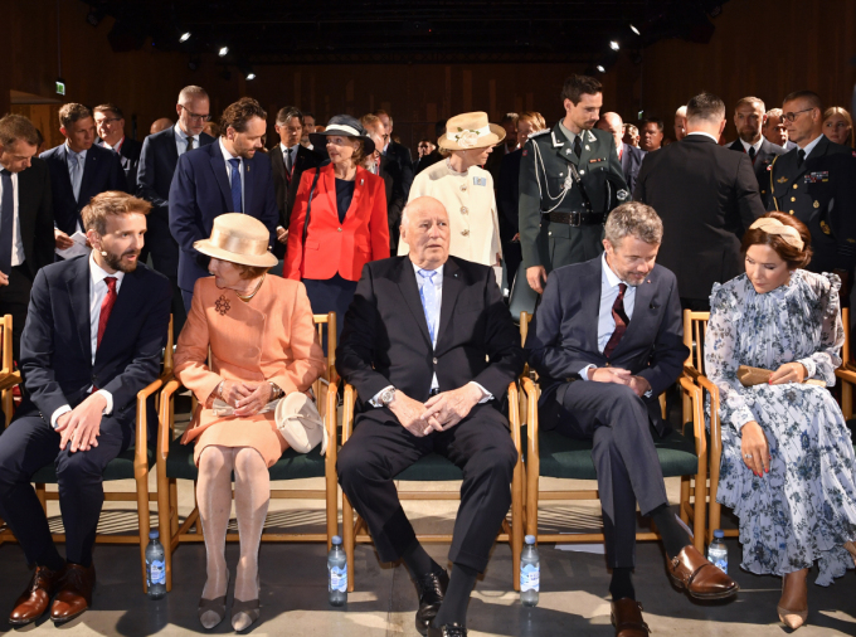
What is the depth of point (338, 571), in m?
2.834
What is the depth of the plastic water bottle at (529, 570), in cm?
281.4
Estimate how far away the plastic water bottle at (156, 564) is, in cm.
287.1
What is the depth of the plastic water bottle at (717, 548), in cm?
284.8
